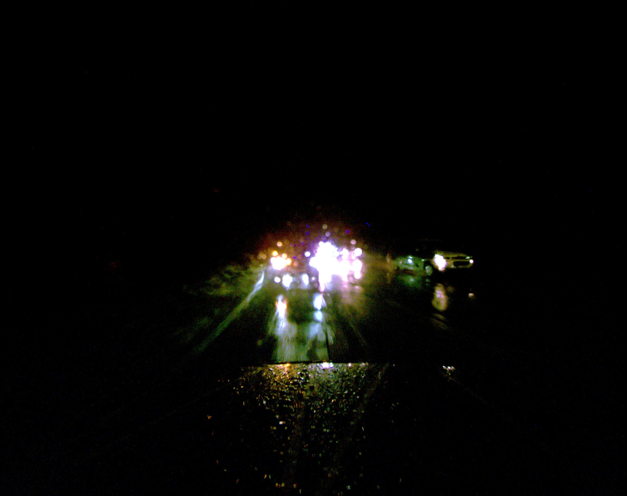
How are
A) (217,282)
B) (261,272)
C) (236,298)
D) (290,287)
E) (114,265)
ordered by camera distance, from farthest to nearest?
(114,265) > (261,272) > (217,282) > (290,287) > (236,298)

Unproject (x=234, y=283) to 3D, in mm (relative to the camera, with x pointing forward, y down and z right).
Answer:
(8284, 1232, -3014)

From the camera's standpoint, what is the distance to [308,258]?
9.51 metres

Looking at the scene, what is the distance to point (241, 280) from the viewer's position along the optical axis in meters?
9.19

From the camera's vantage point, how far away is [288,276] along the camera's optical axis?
8.37 meters

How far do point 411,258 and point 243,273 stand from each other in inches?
334

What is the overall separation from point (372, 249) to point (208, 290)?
207ft

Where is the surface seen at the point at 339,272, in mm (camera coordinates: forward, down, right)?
(11254, 1104, 1294)

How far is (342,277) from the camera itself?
29.8ft

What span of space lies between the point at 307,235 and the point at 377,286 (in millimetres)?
3399

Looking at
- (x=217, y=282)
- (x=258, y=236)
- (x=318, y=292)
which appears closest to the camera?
(x=318, y=292)

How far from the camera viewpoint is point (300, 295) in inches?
309

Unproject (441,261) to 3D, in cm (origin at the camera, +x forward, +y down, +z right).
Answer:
(987, 48, 566)

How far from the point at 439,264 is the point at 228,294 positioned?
28.7ft

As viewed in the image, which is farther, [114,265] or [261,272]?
[114,265]

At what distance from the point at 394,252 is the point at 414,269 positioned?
2.11m

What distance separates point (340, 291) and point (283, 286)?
7.58 ft

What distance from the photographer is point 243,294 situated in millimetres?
6565

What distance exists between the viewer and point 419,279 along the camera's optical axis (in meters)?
10.0

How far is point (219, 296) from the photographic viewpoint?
20.5ft

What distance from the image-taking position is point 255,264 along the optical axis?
1732cm

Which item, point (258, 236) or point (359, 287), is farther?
point (258, 236)

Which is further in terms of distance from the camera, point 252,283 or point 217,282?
point 217,282
